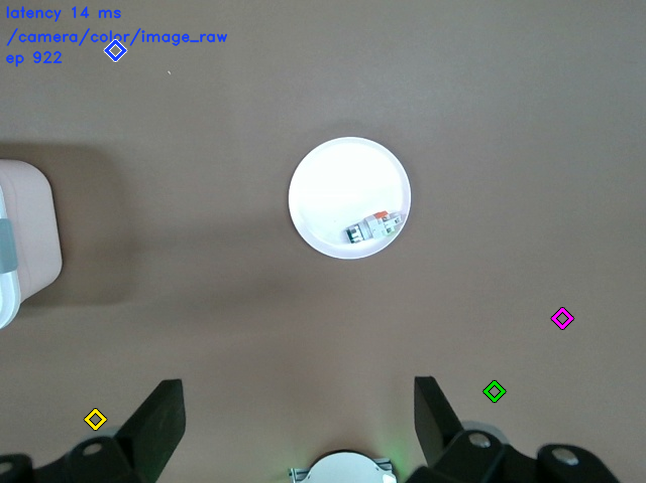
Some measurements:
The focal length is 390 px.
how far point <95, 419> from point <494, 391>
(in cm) About 71.0 cm
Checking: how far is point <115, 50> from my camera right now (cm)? About 55.4 cm
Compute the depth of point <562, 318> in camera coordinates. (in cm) About 66.1 cm
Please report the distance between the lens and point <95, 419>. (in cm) About 68.7 cm
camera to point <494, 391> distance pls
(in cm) About 69.0 cm
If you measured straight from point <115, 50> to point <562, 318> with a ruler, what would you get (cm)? About 82.0 cm
